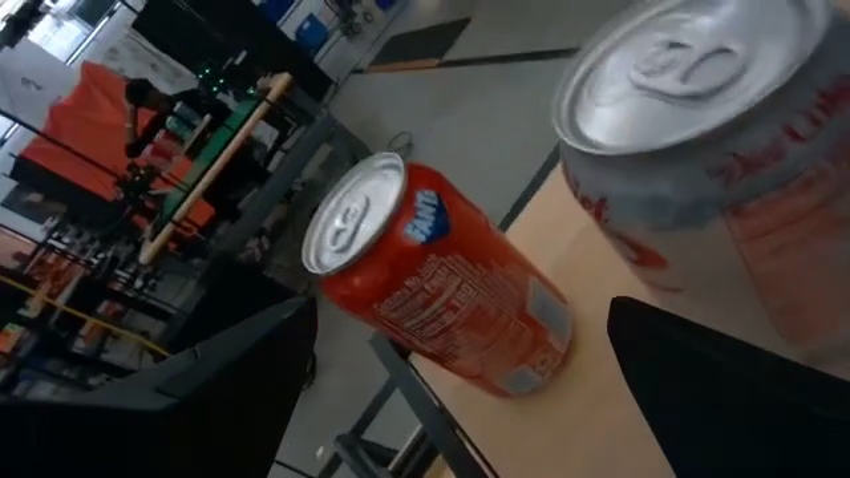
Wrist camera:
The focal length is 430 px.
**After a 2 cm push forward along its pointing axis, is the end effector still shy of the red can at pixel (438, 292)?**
Yep

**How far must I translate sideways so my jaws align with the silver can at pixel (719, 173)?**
Right 0.053 m

